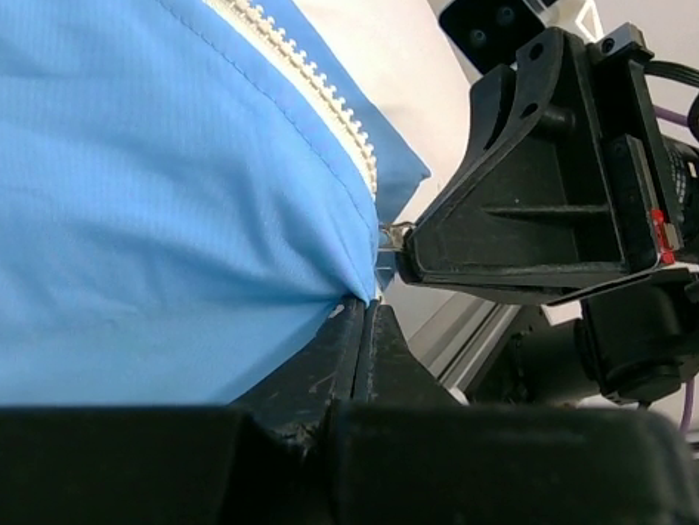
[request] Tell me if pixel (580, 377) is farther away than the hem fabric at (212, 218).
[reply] yes
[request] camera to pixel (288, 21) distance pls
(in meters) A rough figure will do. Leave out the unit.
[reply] 0.35
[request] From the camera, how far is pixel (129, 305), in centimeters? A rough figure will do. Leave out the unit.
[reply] 16
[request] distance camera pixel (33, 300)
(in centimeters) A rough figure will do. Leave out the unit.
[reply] 16
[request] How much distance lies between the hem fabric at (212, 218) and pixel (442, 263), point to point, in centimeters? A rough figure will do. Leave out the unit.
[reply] 7
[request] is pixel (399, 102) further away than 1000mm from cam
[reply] no
